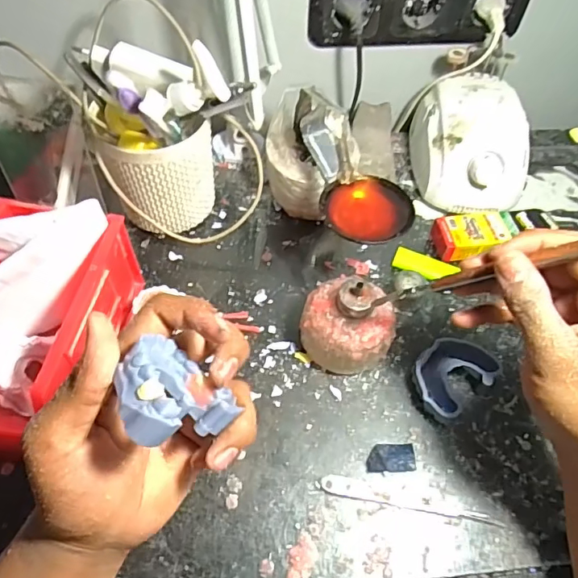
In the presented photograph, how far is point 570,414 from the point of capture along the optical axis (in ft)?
0.87

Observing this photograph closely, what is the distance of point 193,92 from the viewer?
37.7 centimetres

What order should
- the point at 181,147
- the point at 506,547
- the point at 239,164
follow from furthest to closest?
the point at 239,164
the point at 181,147
the point at 506,547

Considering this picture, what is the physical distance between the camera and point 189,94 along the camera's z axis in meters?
0.38

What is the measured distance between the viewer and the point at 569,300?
29.7cm

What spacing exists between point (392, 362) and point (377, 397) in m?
0.04

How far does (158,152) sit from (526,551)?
40.3 cm

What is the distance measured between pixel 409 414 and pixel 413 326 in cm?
8.3

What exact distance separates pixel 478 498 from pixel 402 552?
71mm

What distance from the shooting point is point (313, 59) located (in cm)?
52.4

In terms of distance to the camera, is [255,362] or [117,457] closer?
[117,457]

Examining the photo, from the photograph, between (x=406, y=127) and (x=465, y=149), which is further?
(x=406, y=127)

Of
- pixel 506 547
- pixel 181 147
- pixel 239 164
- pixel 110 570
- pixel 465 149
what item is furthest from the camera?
pixel 239 164

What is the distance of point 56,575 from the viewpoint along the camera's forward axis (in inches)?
10.12

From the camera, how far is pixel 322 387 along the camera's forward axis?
409 mm

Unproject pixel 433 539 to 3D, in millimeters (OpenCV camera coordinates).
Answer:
(102, 177, 349)

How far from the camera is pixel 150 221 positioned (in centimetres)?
46.4

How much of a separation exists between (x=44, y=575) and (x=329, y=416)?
0.21 m

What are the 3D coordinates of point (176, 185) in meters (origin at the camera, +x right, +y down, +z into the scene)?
(-0.097, -0.089, 0.438)

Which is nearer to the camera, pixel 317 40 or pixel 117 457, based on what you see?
pixel 117 457

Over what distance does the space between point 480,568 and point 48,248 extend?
38.5cm

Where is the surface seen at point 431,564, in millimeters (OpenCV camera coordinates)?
(99, 191, 341)

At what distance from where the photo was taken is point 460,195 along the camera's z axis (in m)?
0.49
